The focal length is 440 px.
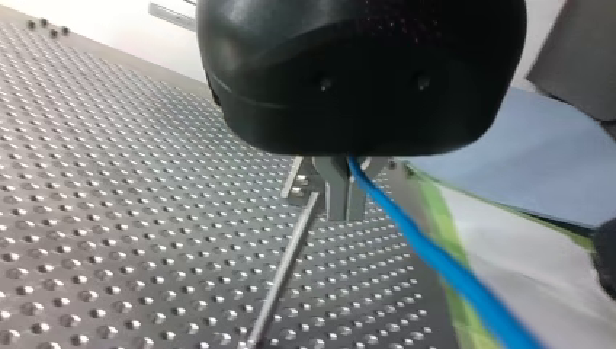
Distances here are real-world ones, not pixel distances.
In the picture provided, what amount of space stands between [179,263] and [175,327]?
0.187 ft

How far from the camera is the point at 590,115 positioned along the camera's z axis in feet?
3.518

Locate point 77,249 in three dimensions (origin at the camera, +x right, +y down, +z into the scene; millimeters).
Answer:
(-150, 39, 282)

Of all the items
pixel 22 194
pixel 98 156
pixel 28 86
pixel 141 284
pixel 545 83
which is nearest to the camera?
pixel 141 284

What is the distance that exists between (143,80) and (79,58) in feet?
0.258

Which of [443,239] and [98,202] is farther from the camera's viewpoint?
[443,239]

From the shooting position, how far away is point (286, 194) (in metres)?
0.216

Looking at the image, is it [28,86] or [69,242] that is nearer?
[69,242]

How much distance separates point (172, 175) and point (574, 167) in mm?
791

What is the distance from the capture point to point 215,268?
320mm

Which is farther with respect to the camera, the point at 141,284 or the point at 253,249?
the point at 253,249

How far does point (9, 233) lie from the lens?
0.894ft

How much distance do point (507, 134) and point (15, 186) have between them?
0.862m

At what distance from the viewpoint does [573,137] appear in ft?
3.171

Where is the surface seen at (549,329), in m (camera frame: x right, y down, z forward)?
(0.229, 0.136, 0.428)

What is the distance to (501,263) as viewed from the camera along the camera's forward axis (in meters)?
0.514

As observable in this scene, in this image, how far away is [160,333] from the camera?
251 mm

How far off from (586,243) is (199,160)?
2.066 feet

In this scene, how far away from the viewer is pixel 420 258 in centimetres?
44.3

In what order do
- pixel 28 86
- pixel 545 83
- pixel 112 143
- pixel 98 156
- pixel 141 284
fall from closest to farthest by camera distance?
pixel 141 284, pixel 98 156, pixel 112 143, pixel 28 86, pixel 545 83

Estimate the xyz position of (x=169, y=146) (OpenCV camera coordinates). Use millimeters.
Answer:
(-146, -43, 450)

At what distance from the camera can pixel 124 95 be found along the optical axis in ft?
1.689

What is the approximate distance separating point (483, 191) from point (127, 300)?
62.1cm
